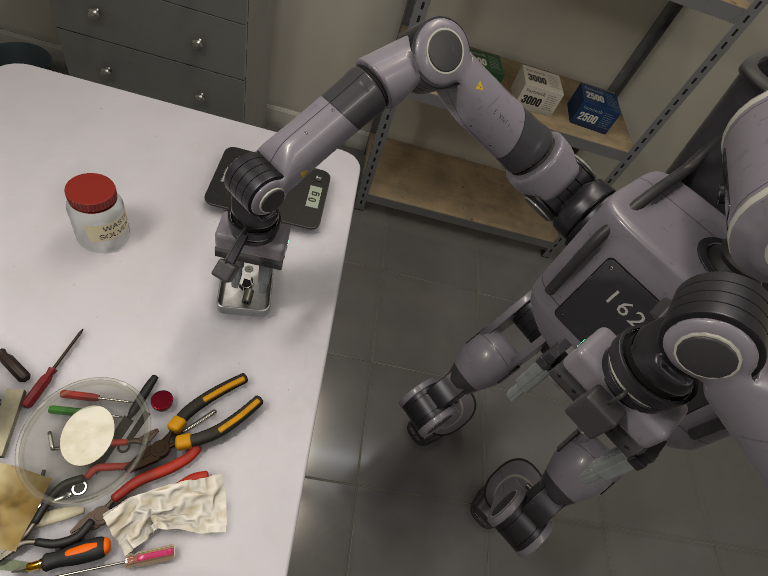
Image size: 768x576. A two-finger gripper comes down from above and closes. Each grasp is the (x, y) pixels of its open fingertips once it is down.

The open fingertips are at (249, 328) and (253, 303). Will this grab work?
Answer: Yes

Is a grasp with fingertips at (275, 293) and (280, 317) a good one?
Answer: No

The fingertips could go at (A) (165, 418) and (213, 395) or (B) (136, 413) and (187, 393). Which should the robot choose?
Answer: B

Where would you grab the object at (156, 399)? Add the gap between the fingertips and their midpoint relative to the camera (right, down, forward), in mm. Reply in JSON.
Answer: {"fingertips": [[143, 409], [180, 397]], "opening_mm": 50, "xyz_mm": [-316, 164, 698]}

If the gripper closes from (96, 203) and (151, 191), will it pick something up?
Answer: No

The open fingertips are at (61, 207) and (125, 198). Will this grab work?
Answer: Yes

